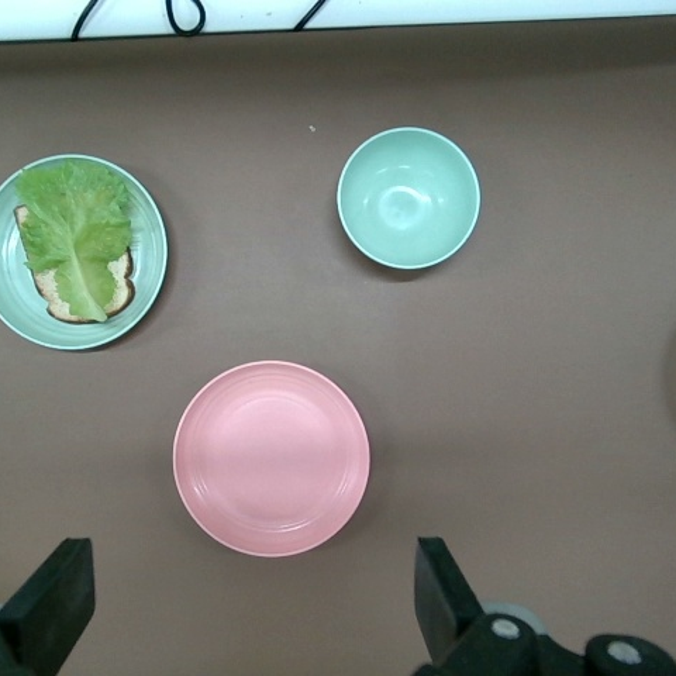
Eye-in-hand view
<question>In 3D, how far are the fingertips from the pink plate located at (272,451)? Round it.</question>
<answer>41 cm</answer>
